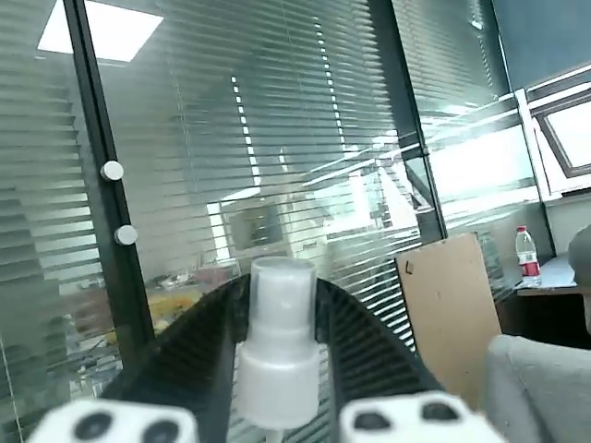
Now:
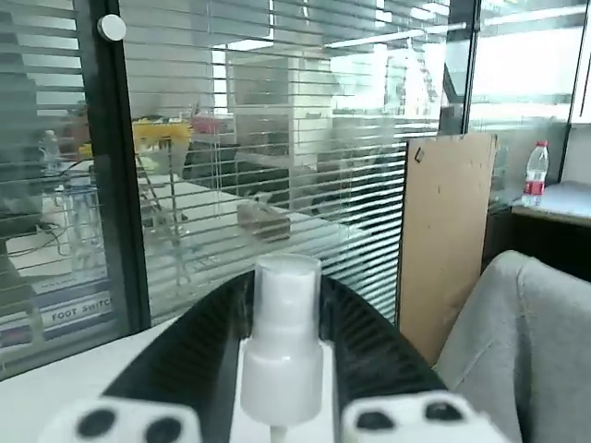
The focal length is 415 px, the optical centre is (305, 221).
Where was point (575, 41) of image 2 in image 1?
[518, 137]
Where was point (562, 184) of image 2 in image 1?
[558, 257]
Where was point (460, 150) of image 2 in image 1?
[446, 254]
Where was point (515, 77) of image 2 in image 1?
[475, 179]
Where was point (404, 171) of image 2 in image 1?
[399, 284]
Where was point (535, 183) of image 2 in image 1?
[529, 264]
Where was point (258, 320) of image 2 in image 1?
moved
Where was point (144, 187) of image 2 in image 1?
hidden
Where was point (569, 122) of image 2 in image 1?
[541, 202]
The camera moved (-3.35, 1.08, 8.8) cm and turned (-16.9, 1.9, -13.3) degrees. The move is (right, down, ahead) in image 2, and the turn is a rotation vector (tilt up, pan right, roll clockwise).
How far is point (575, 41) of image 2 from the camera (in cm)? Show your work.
In image 1: (518, 137)
Lens distortion: small
Corrected for the turn = (518, 137) rotated by (16.9, -1.9, 13.3) degrees = (549, 58)
Parallax in x = 549 - 575 = -26 px
Pixels from centre = 549 - 305 = 244 px
Depth = (focal length * move right - pixels from centre * move ahead) / parallax = (415 * (-3.35) - 244 * 8.8) / (-26) = (-1390.25 - 2147.2) / (-26) = -3537.45 / (-26) = 136.1 cm
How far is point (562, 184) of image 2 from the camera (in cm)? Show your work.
In image 1: (558, 257)
Lens distortion: small
Corrected for the turn = (558, 257) rotated by (16.9, -1.9, 13.3) degrees = (538, 190)
Parallax in x = 538 - 562 = -24 px
Pixels from centre = 538 - 305 = 233 px
Depth = (focal length * move right - pixels from centre * move ahead) / parallax = (415 * (-3.35) - 233 * 8.8) / (-24) = (-1390.25 - 2050.4) / (-24) = -3440.65 / (-24) = 143.4 cm
